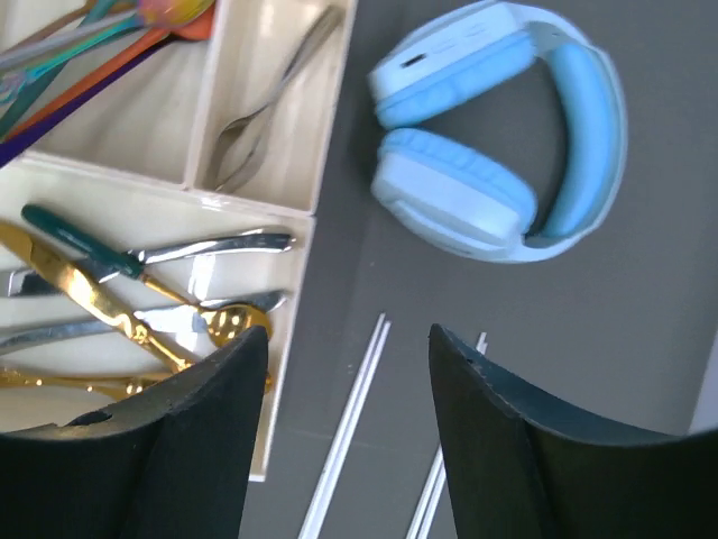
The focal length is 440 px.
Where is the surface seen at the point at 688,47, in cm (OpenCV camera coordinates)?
(29.8, -20.4, 39.3)

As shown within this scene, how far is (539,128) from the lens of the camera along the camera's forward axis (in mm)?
372

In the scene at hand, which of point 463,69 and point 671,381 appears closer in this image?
point 463,69

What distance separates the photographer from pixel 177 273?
1.050 ft

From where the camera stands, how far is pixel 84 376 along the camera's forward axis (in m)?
0.312

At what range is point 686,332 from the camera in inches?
16.38

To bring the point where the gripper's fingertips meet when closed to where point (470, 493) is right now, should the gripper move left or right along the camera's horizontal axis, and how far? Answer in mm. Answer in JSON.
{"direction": "right", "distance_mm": 28}

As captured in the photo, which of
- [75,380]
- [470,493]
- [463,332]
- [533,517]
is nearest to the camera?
[533,517]

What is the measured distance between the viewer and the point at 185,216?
1.046 feet

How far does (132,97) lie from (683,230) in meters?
0.482

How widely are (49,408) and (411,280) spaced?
28.0 cm

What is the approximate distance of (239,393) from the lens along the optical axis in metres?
0.107

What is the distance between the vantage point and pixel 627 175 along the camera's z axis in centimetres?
39.1

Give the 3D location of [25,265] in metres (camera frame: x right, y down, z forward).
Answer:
(-0.231, -0.005, 0.300)

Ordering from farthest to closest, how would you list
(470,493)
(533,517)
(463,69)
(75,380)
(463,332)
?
1. (463,332)
2. (75,380)
3. (463,69)
4. (470,493)
5. (533,517)

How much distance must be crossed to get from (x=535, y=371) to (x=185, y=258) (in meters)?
0.306

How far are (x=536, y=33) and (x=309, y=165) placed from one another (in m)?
0.204

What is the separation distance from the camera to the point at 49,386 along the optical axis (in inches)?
12.09

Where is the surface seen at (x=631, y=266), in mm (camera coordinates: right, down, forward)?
(249, -6, 399)

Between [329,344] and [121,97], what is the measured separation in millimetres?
234

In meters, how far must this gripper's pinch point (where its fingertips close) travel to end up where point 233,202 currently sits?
0.144

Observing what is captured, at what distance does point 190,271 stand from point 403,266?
0.164 metres

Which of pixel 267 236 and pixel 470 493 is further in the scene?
pixel 267 236

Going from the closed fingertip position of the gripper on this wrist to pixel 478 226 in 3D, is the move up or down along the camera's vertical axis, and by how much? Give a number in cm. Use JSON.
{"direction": "up", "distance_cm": 4.9}

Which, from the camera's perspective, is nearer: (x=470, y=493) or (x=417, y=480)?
(x=470, y=493)

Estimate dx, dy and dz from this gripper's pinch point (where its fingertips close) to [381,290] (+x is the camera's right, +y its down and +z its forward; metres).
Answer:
(0.022, -0.006, 0.206)

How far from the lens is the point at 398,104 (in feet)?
0.917
